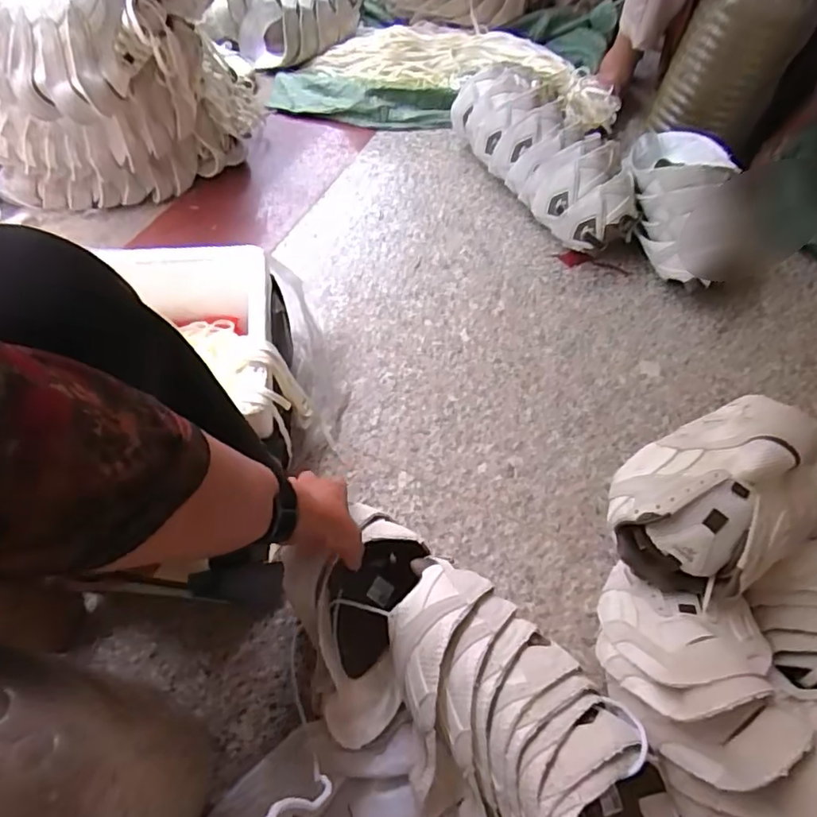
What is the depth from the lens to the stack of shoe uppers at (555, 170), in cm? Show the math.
Edges: (469, 78), (629, 237)
Actual size across the view ≈ 40.4 cm
Apparent size = √((629 - 469)² + (237 - 78)²) = 226 px
Focal length ≈ 570 px
Depth = focal length · actual size / apparent size = 570 · 40.4 / 226 = 101.9 cm
